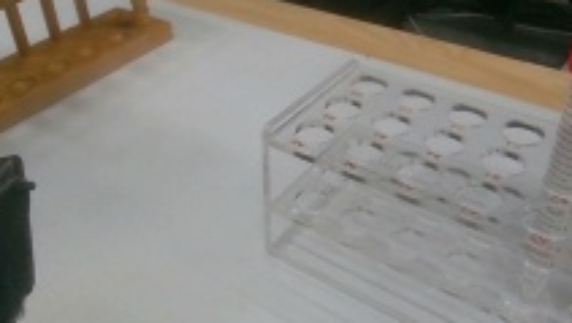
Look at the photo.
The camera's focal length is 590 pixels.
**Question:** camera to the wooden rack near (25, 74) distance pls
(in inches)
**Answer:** ~16.3 inches

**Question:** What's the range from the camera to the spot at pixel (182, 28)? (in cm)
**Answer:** ~50.9 centimetres

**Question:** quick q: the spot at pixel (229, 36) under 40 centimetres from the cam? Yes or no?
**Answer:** no

